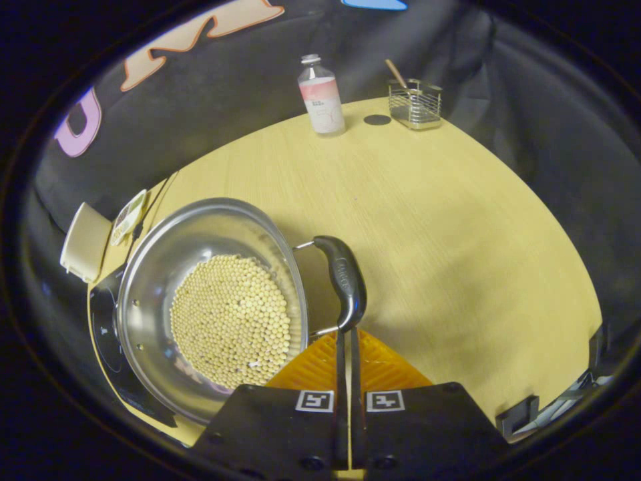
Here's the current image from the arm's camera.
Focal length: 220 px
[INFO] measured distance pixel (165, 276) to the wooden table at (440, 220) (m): 0.357
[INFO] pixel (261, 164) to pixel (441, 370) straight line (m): 0.411
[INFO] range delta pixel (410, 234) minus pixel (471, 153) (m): -0.040
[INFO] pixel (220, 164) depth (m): 0.393
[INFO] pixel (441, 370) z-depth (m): 0.135
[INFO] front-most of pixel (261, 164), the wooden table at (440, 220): wooden table at (440, 220)
